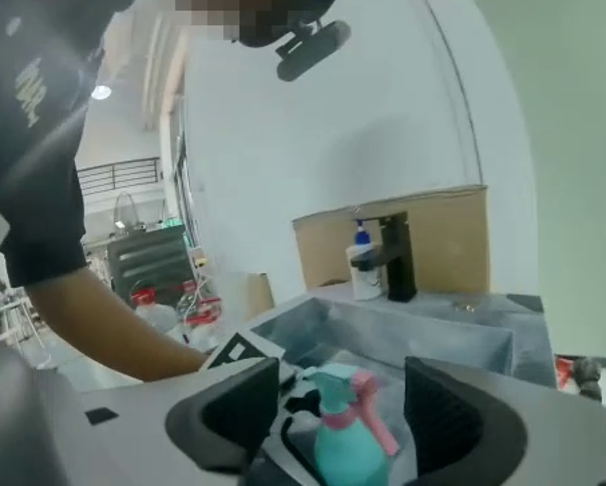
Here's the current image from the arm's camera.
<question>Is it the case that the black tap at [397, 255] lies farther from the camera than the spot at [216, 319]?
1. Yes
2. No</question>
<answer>2</answer>
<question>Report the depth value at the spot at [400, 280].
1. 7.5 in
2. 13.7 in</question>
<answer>2</answer>
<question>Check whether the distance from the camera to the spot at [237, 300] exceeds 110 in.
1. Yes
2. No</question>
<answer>2</answer>
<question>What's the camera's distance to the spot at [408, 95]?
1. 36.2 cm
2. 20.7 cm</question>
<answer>1</answer>
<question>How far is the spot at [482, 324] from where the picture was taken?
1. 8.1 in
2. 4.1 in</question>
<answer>1</answer>
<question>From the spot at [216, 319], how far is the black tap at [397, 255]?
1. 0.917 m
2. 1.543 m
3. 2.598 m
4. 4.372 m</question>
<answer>1</answer>
